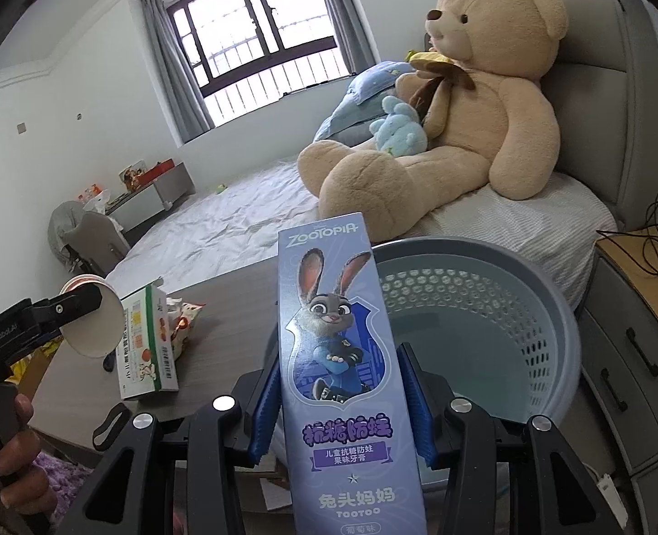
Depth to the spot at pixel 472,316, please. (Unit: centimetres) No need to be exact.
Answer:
30
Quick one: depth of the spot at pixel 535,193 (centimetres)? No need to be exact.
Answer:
53
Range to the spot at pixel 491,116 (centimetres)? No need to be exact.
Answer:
57
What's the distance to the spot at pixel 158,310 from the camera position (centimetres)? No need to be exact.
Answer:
28
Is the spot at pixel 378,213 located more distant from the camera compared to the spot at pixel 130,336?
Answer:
yes
